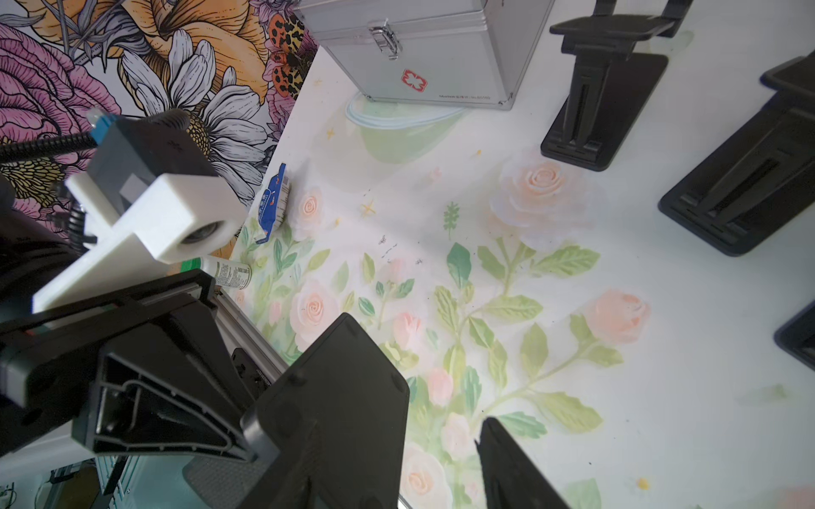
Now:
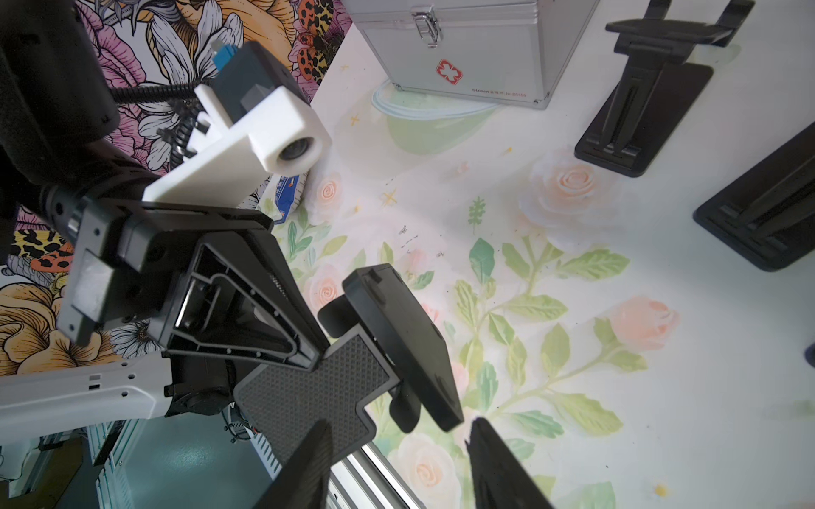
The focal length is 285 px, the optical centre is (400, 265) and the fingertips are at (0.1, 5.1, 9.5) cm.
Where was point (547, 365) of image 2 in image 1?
[527, 365]
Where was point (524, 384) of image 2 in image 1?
[506, 386]
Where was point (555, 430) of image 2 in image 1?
[538, 430]
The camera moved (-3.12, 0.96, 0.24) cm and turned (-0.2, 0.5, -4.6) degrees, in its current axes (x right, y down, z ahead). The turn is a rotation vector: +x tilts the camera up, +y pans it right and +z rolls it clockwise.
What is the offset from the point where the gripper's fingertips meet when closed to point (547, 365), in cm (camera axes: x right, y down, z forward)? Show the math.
In image 1: (527, 365)
Lens distortion: small
With the camera's turn undone = (527, 365) rotated by (0.2, -0.5, 4.6) degrees = (516, 373)
Disparity in x = 516 - 547 = -31 px
Pixels from centre = 516 - 400 = 116 px
Depth = (focal length × move right - pixels from centre × move ahead) / disparity = (285 × (-3.12) - 116 × 0.24) / (-31) = (-889.2 - 27.84) / (-31) = -917.04 / (-31) = 29.6 cm
Right of the camera ≈ 15.3 cm
Down from the camera ≈ 9.6 cm
From the fingertips = (right, down, depth) - fingertips = (15.3, 9.6, 29.6) - (0.1, 5.1, 9.5) = (15.2, 4.5, 20.1) cm
Would closing now pinch that exact spot? no
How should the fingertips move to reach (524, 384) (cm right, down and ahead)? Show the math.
In image 1: (506, 386)
Lens distortion: small
With the camera's turn undone = (506, 386) rotated by (0.2, -0.5, 4.6) degrees = (493, 392)
Disparity in x = 493 - 524 = -31 px
Pixels from centre = 493 - 400 = 93 px
Depth = (focal length × move right - pixels from centre × move ahead) / disparity = (285 × (-3.12) - 93 × 0.24) / (-31) = (-889.2 - 22.32) / (-31) = -911.52 / (-31) = 29.4 cm
Right of the camera ≈ 12.8 cm
Down from the camera ≈ 11.5 cm
From the fingertips = (right, down, depth) - fingertips = (12.8, 11.5, 29.4) - (0.1, 5.1, 9.5) = (12.7, 6.4, 19.9) cm
Would closing now pinch that exact spot? no
